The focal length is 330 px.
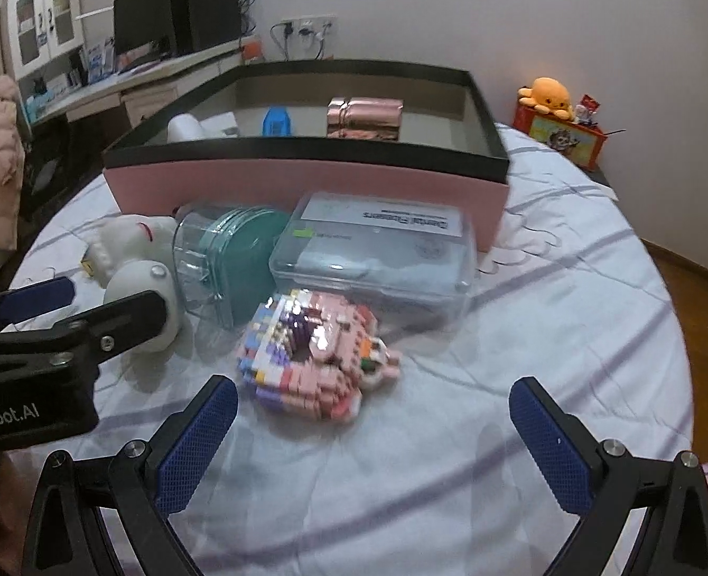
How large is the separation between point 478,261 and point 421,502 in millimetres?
127

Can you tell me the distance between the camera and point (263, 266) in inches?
5.67

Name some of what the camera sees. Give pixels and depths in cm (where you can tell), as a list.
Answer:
- orange plush [545, 91]: 78.4 cm
- pink block model [313, 353]: 11.5 cm
- white striped cloth [562, 305]: 14.9 cm
- teal clear jar [229, 263]
- clear plastic case [378, 253]

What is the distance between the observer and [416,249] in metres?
0.14

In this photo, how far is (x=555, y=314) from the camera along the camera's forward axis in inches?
5.75

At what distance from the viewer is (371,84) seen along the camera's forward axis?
12.32 inches

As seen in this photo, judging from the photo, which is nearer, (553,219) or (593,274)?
(593,274)

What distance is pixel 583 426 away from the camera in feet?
0.22

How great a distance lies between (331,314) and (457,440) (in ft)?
0.23

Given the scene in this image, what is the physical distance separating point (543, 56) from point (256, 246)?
1309 mm

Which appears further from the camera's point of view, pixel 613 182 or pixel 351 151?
pixel 613 182

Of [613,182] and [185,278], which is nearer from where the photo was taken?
[185,278]

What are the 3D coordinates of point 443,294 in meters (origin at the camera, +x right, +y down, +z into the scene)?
(0.037, 0.003, 0.133)

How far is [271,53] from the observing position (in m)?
1.10

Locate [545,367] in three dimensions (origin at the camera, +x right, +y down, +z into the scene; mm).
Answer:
(87, 37, 127)

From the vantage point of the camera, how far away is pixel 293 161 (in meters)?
0.16

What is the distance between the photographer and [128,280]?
118mm

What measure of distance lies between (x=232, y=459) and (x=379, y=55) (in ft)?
4.42
